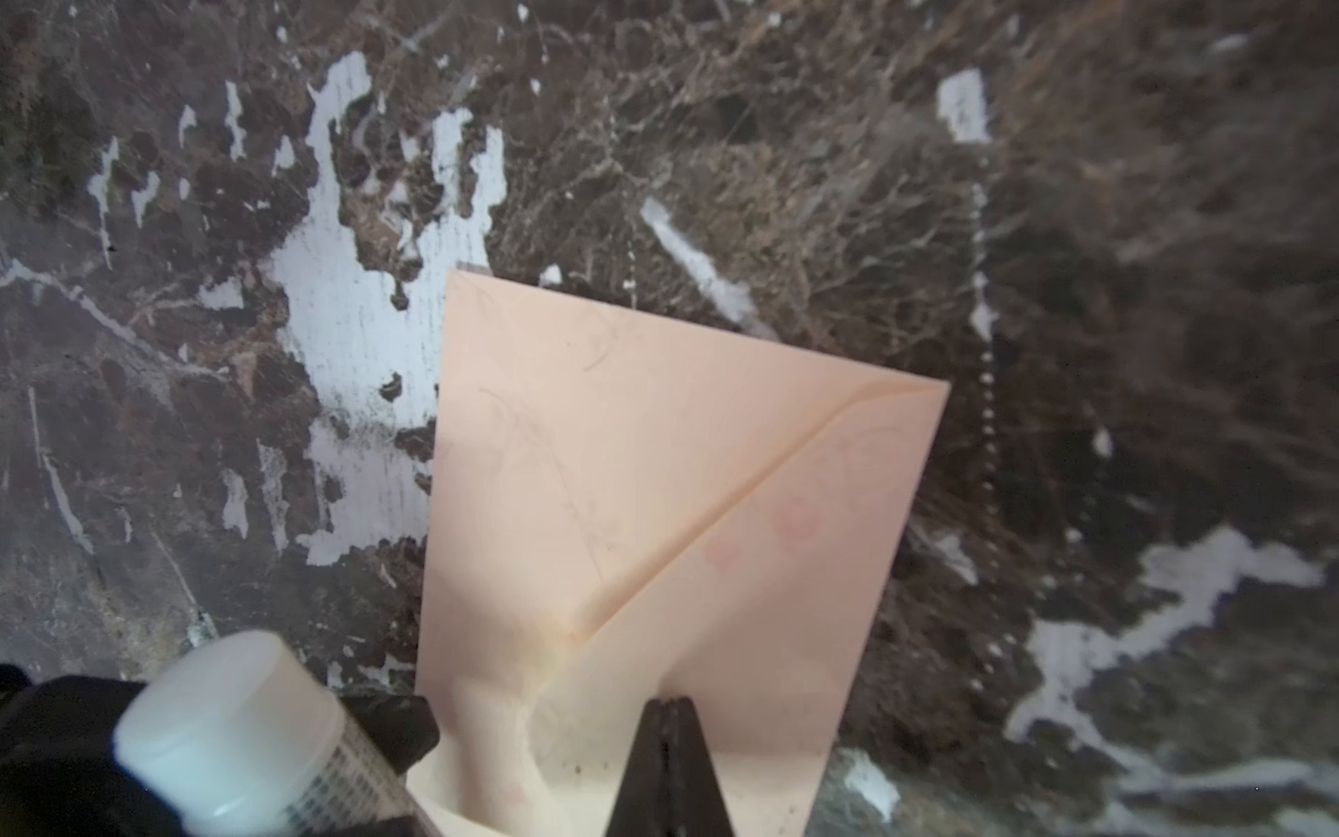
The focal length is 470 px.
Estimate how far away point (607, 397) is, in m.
0.106
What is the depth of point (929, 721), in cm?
9.2
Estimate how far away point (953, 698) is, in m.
0.090
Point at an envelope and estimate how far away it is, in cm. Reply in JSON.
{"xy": [676, 475], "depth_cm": 10.2}
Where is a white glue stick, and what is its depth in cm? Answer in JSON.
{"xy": [234, 736], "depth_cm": 7.7}
